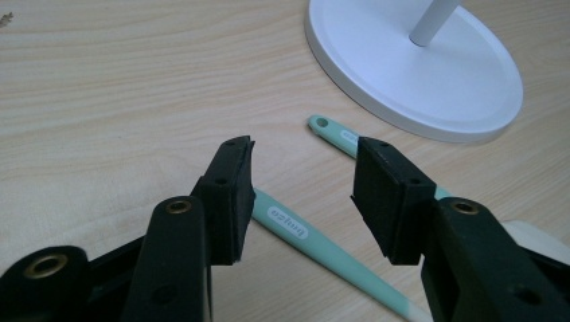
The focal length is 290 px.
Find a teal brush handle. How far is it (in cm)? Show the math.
Pixel: (273, 216)
Edges: (332, 270), (344, 252)
Span in the image = sqrt((344 - 332)**2 + (270 - 252)**2) = 22 px
Physical span ~ 1.1 cm
Depth = focal length * physical span / span in the image = 290 * 1.1 / 22 = 14.5 cm
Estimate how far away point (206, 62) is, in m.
0.205
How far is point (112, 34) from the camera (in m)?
0.198
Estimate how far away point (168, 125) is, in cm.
17.3
